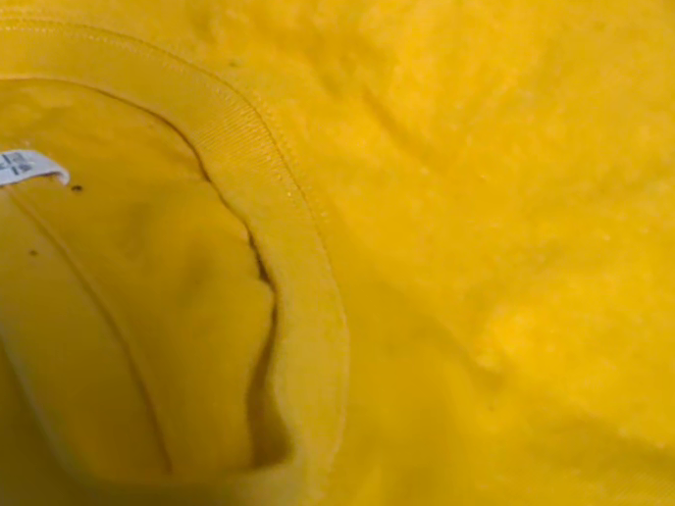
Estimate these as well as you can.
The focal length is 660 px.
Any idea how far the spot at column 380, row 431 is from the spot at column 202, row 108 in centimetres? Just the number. 8.9
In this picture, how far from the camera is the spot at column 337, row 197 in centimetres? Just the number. 17.1
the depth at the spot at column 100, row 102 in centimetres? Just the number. 17.6
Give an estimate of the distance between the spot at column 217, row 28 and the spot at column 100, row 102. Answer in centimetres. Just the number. 3.8
